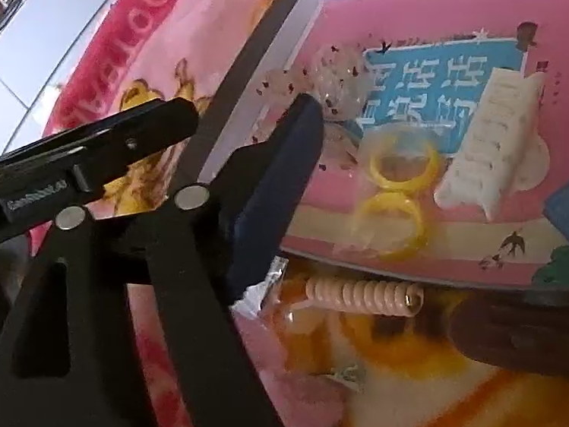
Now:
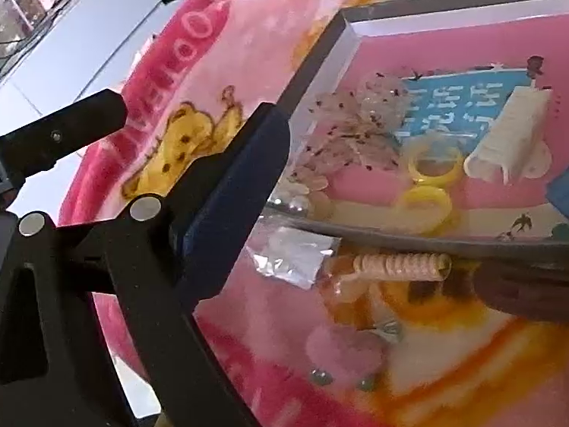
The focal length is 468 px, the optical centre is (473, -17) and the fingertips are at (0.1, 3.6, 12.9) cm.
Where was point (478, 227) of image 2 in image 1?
[458, 248]
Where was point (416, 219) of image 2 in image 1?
[380, 235]
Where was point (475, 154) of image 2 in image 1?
[452, 151]
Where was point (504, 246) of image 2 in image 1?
[489, 275]
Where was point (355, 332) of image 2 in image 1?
[306, 380]
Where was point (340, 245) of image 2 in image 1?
[288, 265]
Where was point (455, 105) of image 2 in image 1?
[429, 85]
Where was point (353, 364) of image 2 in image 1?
[305, 420]
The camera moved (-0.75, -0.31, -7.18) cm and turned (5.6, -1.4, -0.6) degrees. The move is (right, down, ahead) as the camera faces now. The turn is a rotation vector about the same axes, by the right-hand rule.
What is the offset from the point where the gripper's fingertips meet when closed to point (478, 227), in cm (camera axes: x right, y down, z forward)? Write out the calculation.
Same point in image 1: (458, 248)
Lens distortion: large, but it mostly cancels out here
Without the rotation = (458, 248) rotated by (-5.6, 1.4, 0.6) degrees = (466, 312)
Shift in y = 312 - 227 = 85 px
Pixels from centre = 312 - (-17) = 329 px
Depth = (focal length * move down - pixels from centre * move ahead) / shift = (468 * (-0.31) - 329 * (-7.18)) / 85 = (-145.08 - (-2362.22)) / 85 = 2217.14 / 85 = 26.1 cm
Right of the camera: about 0.3 cm
Down from the camera: about 15.1 cm
From the fingertips = (right, down, depth) - fingertips = (0.3, 15.1, 26.1) - (0.1, 3.6, 12.9) = (0.2, 11.5, 13.2) cm
Between the fingers? no
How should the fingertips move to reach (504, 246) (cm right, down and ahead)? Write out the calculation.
Same point in image 1: (489, 275)
Lens distortion: too large to triangulate
Depth: about 21.0 cm
Right of the camera: about 1.6 cm
Down from the camera: about 13.4 cm
From the fingertips = (right, down, depth) - fingertips = (1.6, 13.4, 21.0) - (0.1, 3.6, 12.9) = (1.5, 9.8, 8.1) cm
Between the fingers? no
